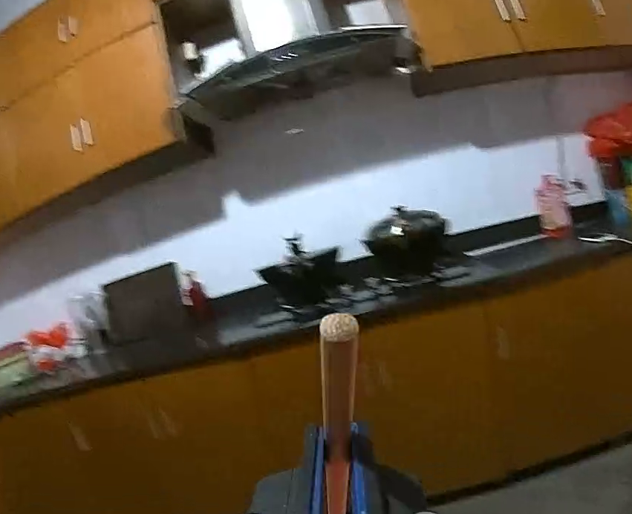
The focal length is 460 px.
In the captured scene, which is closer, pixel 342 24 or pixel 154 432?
pixel 154 432

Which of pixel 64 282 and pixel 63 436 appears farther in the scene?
pixel 64 282

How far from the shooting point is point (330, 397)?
0.097 metres

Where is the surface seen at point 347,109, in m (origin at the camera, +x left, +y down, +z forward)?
(-0.127, -0.622, 1.856)

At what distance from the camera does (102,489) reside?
1508 mm

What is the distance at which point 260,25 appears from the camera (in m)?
1.571

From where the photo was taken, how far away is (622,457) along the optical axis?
1239 millimetres

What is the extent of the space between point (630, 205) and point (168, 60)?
1.881 m

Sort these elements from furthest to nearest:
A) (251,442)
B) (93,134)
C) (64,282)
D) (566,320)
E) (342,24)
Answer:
(64,282), (342,24), (93,134), (251,442), (566,320)

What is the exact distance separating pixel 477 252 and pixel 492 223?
0.160 metres

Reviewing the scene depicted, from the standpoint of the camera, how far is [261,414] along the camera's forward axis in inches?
55.11

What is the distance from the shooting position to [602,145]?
1611 mm

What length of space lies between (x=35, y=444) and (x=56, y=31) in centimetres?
175.1

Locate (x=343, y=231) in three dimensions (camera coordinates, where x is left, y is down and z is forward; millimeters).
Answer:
(-112, -106, 1883)

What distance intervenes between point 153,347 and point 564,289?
1490mm

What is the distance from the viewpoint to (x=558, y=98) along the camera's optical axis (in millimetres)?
1738

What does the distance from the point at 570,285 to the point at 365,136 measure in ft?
3.309

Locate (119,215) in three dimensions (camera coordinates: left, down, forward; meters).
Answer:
(0.916, -0.217, 2.005)

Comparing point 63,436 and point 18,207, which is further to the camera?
point 18,207

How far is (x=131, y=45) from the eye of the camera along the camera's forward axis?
1.556m

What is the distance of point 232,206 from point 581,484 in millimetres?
1728

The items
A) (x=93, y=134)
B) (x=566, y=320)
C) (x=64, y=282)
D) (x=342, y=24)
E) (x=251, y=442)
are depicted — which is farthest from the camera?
(x=64, y=282)

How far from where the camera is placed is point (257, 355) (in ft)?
4.538
